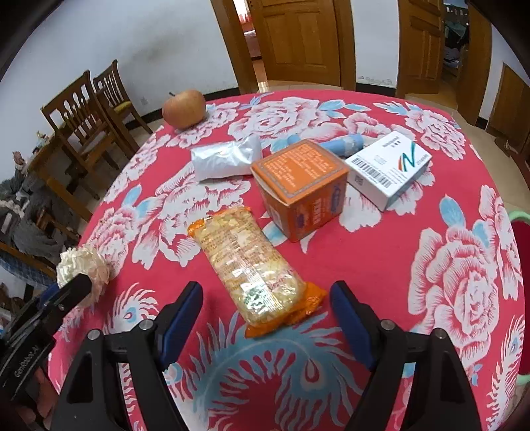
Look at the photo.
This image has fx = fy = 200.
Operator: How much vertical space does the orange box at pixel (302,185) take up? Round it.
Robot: around 0.04 meters
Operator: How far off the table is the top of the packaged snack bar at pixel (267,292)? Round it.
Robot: around 0.02 meters
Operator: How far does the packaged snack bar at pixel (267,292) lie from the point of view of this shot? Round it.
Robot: around 0.11 meters
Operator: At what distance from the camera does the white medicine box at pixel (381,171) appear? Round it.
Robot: around 0.14 meters
